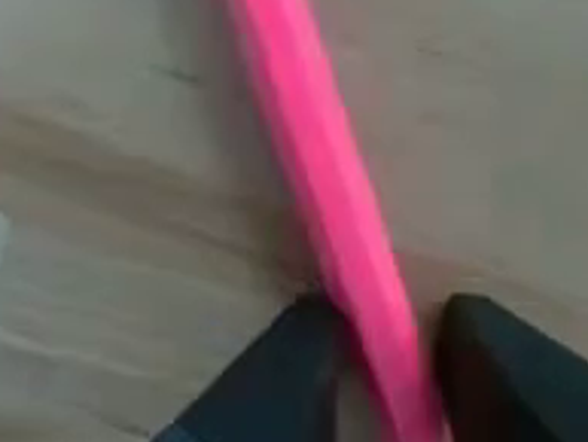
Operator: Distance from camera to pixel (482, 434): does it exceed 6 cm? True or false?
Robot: true
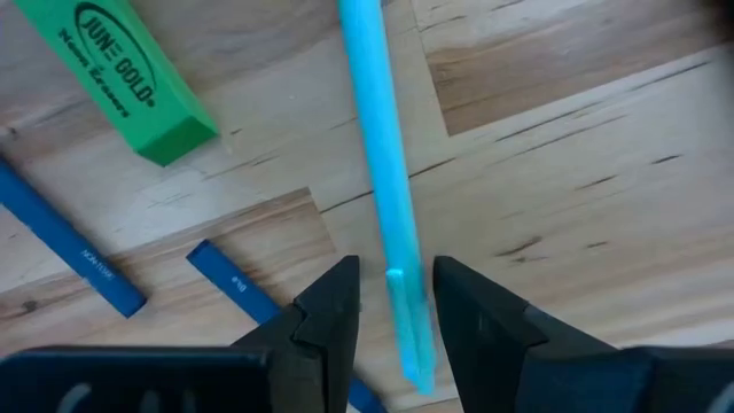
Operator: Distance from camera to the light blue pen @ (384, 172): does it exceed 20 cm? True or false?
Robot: false
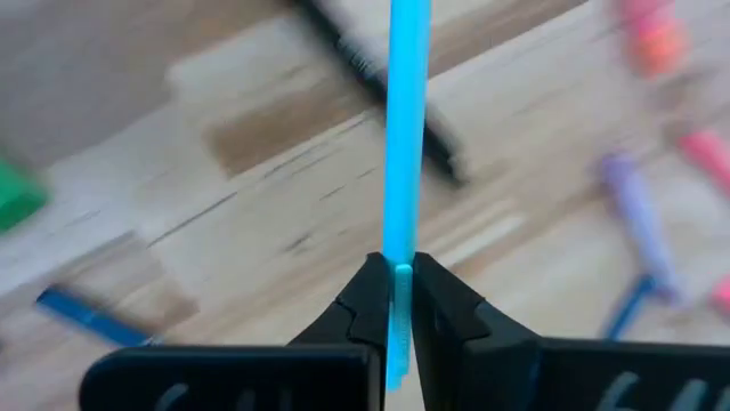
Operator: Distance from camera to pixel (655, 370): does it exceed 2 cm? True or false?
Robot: true
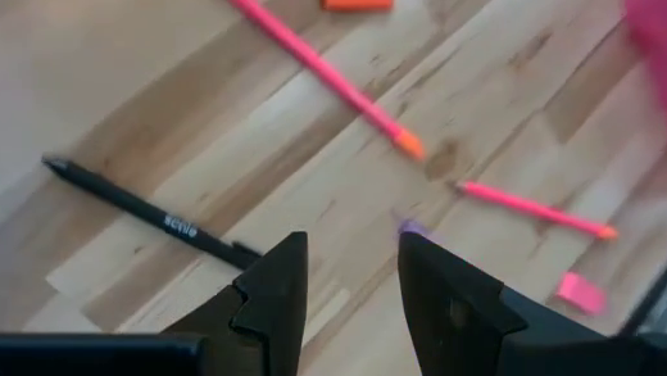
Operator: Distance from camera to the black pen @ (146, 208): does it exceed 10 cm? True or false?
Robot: true
